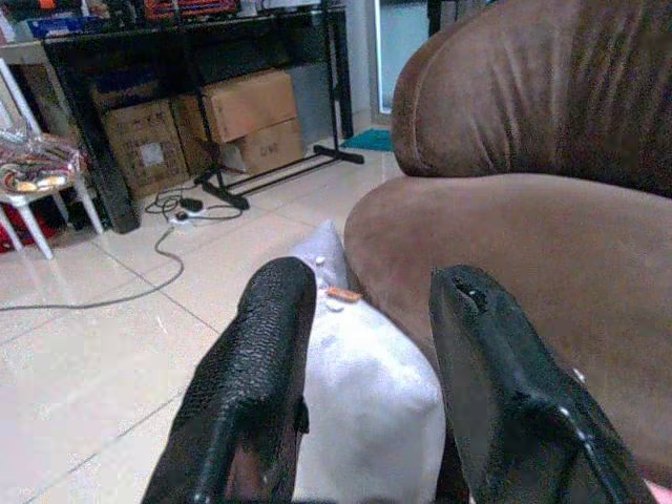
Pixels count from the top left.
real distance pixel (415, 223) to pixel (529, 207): 17.9 cm.
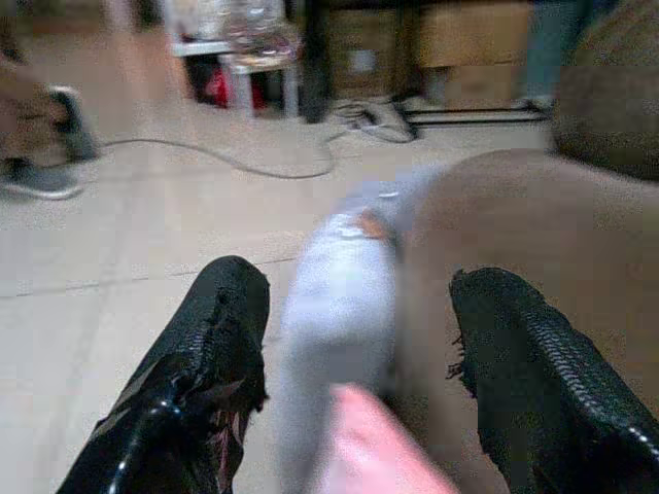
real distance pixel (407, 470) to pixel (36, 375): 84.0 cm.
